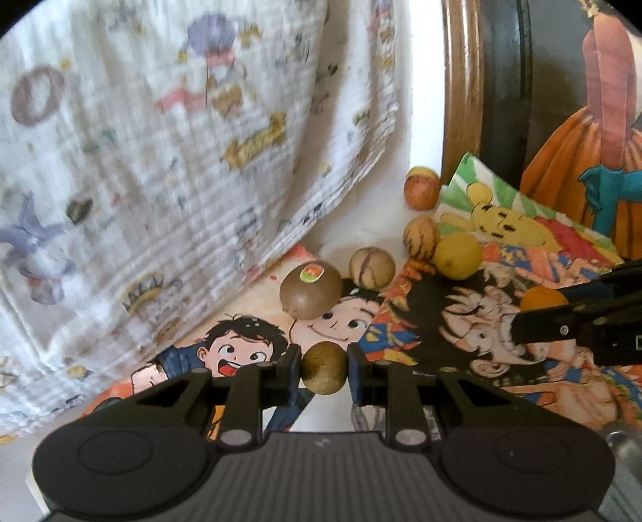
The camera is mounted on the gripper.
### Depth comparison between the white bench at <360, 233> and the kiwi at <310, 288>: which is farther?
white bench

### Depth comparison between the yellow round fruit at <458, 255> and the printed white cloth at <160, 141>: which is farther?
yellow round fruit

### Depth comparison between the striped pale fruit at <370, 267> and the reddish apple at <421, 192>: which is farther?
reddish apple

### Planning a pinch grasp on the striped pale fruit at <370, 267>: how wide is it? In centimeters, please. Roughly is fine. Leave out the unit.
5

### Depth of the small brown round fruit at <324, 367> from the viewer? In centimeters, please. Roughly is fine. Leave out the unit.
14

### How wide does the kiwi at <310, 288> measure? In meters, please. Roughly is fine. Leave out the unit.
0.06

